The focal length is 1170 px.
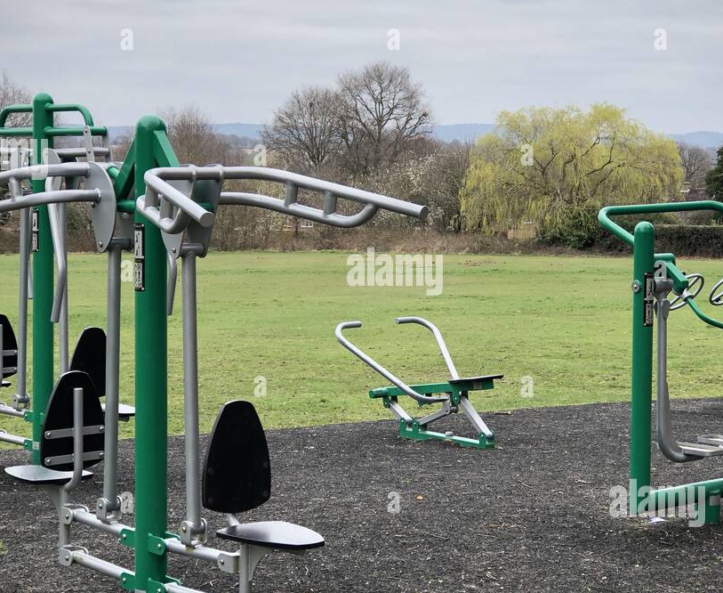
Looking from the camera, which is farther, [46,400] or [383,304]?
[383,304]

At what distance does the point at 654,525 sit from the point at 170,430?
539 centimetres

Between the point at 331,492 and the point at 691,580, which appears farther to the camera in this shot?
the point at 331,492

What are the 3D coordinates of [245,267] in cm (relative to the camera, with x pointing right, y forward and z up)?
(-344, 3488, 85)

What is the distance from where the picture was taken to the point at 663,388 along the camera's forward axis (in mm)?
6363

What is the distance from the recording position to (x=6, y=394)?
551 inches

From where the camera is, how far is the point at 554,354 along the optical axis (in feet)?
54.1

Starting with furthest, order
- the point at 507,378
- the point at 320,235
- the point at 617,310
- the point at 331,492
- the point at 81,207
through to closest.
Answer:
the point at 320,235 → the point at 81,207 → the point at 617,310 → the point at 507,378 → the point at 331,492

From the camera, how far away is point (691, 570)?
576cm

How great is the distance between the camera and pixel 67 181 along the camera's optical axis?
7241mm

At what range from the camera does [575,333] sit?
63.8 ft

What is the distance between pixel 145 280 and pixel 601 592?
2529mm

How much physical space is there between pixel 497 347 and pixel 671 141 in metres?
29.2

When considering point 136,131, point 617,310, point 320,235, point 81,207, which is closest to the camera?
point 136,131

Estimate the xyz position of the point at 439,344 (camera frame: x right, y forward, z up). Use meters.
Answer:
(0.64, 9.62, -0.39)

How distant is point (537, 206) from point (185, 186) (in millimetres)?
38186

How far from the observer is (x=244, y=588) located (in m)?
4.45

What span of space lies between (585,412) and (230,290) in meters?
17.5

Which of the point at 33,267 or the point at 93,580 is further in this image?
the point at 33,267

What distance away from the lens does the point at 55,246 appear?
6.10m

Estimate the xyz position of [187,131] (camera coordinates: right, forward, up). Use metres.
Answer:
(-6.72, 45.59, 6.36)

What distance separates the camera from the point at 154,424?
4.83m

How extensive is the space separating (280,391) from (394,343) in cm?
522
